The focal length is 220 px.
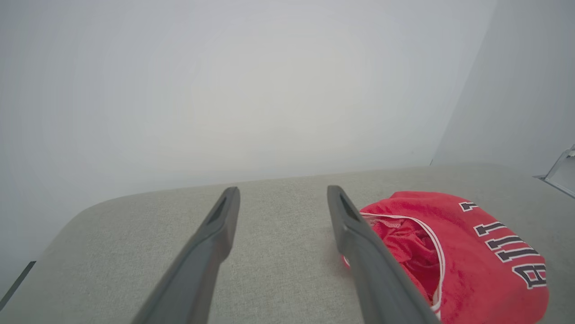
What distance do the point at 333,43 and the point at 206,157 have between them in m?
0.42

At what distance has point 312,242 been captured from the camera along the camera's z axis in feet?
1.07

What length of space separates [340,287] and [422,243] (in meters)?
0.11

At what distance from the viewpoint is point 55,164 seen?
506mm

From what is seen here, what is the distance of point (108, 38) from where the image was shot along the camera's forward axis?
411 mm

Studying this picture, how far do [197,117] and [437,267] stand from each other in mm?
534

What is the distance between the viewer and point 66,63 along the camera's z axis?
0.41m

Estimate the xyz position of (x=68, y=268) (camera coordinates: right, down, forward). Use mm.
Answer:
(-304, 135, 291)

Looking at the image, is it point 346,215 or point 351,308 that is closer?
point 346,215

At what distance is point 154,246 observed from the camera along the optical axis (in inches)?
12.66

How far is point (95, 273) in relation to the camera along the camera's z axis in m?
0.28

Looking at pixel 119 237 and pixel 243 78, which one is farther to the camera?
pixel 243 78

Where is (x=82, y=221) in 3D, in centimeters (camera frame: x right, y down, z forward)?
(-36.0, 8.7, 37.4)

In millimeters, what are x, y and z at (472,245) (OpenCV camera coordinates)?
(222, 88, 256)

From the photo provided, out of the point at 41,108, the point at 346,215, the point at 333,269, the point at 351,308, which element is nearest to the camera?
the point at 346,215

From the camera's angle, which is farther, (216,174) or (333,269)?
(216,174)

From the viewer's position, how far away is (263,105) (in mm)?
551

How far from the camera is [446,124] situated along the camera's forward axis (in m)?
0.73

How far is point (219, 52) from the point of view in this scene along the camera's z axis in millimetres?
469

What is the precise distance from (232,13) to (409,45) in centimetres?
44.2

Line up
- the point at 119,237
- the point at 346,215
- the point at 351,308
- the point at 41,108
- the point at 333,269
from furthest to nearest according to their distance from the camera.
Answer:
the point at 41,108, the point at 119,237, the point at 333,269, the point at 351,308, the point at 346,215

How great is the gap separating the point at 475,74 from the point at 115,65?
958 mm

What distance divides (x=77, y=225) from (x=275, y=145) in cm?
44.4
